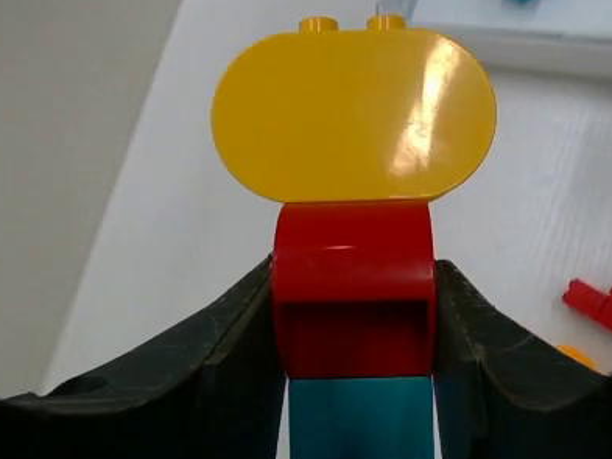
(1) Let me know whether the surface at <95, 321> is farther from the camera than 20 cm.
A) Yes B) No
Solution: A
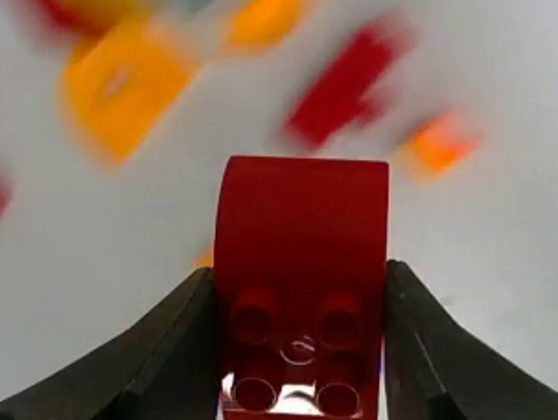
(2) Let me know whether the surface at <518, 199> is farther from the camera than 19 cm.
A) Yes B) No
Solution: A
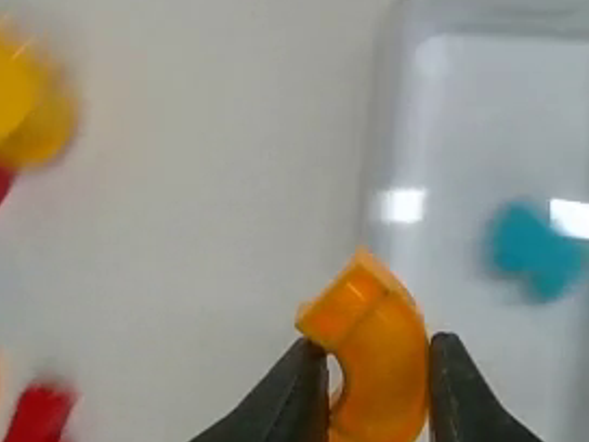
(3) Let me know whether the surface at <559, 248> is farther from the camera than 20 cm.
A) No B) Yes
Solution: B
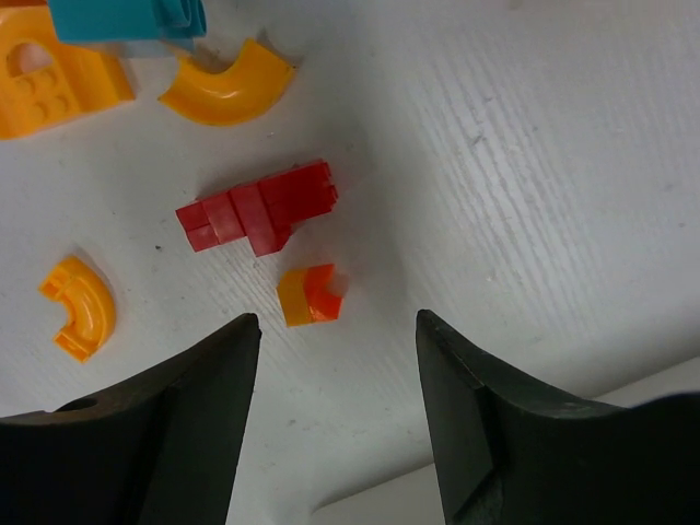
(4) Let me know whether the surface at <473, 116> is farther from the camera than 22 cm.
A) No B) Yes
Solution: A
